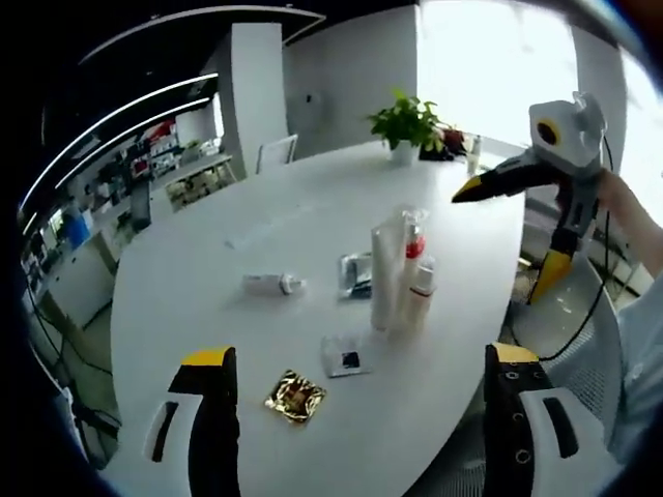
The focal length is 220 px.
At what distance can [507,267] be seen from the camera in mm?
387

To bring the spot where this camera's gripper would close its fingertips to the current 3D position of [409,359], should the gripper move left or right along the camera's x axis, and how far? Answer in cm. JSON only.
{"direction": "right", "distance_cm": 7.7}

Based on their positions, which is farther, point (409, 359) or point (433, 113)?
point (433, 113)

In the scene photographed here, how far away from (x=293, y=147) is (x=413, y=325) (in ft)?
4.76

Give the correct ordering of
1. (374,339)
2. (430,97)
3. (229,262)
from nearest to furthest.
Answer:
(374,339) → (229,262) → (430,97)

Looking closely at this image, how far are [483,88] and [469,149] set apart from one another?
0.90 m

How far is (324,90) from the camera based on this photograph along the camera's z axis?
2269mm

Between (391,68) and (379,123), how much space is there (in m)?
1.65

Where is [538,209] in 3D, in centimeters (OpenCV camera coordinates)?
(118.6, -29.1, 102.3)

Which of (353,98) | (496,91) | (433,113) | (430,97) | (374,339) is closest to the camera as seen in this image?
(374,339)

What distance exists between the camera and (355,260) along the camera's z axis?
1.410 feet

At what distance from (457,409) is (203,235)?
73.3 centimetres

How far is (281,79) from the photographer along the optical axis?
6.449ft

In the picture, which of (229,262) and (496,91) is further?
(496,91)

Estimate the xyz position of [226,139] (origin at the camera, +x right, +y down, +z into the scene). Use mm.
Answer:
(-1659, -1503, 2211)

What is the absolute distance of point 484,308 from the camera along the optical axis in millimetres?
317

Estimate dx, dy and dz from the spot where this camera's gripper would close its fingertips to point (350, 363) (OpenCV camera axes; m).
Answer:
(-0.002, 0.093, 0.139)

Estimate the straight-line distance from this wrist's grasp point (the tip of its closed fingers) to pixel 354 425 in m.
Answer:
0.16

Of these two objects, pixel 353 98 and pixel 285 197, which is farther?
pixel 353 98

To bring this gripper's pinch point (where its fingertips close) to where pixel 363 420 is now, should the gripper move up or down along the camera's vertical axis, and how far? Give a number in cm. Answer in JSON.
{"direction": "down", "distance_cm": 14.3}

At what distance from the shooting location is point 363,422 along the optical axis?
0.657ft

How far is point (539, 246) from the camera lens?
101.5 centimetres

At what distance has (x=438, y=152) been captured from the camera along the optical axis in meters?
1.06

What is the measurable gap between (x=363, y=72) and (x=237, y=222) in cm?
244.1

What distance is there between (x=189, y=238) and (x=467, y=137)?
1766 millimetres

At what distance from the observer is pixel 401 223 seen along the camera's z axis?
205 mm

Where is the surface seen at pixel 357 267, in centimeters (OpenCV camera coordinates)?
(0.8, 2.4, 41.1)
